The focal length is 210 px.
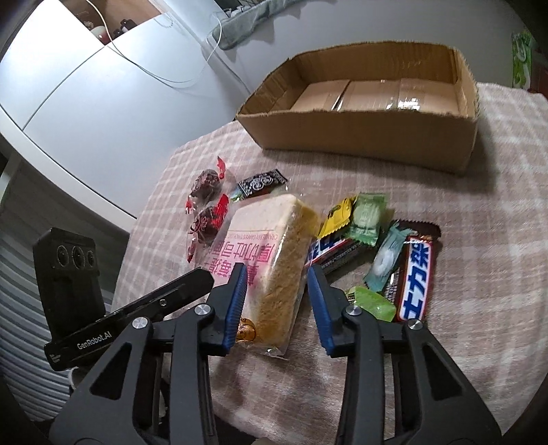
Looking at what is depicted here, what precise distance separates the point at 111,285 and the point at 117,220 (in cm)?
23.0

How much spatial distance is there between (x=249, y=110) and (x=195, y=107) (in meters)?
0.439

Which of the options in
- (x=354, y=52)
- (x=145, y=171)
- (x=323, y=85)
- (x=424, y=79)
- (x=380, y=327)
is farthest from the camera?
(x=145, y=171)

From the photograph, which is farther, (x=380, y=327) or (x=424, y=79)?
(x=424, y=79)

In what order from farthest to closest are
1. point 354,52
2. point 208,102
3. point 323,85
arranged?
1. point 208,102
2. point 323,85
3. point 354,52

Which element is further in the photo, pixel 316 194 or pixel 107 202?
pixel 107 202

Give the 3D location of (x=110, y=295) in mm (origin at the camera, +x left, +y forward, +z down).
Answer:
(473, 438, 227)

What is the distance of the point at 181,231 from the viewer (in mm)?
287

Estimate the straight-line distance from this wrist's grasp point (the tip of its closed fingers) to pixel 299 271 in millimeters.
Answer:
17

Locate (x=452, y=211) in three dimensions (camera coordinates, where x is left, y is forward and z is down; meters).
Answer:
(-0.138, 0.121, -0.004)

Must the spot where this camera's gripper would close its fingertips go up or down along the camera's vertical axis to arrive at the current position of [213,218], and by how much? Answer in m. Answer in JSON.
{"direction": "up", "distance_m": 0.034}

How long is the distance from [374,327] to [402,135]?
13.7cm

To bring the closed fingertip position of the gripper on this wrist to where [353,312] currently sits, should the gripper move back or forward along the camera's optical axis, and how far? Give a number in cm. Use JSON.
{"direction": "back", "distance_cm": 5.4}

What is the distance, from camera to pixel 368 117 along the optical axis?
134 mm

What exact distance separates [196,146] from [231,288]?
0.401 metres

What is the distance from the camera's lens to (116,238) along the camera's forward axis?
1.533 ft

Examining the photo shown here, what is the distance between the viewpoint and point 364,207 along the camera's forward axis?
145 millimetres

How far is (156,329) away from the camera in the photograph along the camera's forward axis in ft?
0.216

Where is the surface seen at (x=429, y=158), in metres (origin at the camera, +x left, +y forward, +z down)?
(-0.127, 0.135, -0.047)

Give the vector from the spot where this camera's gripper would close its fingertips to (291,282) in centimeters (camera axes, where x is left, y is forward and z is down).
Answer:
(-0.9, 0.1, 0.6)

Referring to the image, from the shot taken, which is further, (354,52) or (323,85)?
(323,85)

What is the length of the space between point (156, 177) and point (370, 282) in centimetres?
52.6

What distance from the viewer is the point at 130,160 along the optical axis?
40.9cm

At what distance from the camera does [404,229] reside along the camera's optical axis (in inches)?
4.80

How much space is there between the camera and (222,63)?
62.1 cm

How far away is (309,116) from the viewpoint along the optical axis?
0.550 feet

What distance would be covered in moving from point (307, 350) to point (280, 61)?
0.777m
